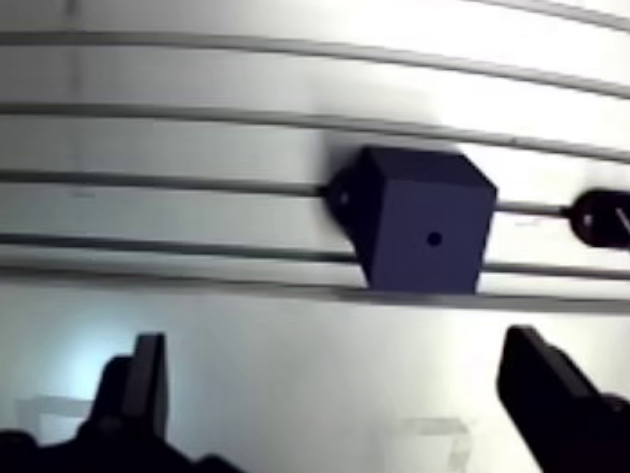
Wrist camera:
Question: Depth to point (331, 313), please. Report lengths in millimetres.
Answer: Approx. 517 millimetres

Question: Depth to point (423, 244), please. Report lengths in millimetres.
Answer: Approx. 434 millimetres

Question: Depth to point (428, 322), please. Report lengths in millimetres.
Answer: Approx. 532 millimetres

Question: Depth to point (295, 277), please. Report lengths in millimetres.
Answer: Approx. 513 millimetres

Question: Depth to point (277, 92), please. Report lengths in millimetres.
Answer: Approx. 454 millimetres

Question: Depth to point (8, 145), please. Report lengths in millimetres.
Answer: Approx. 446 millimetres

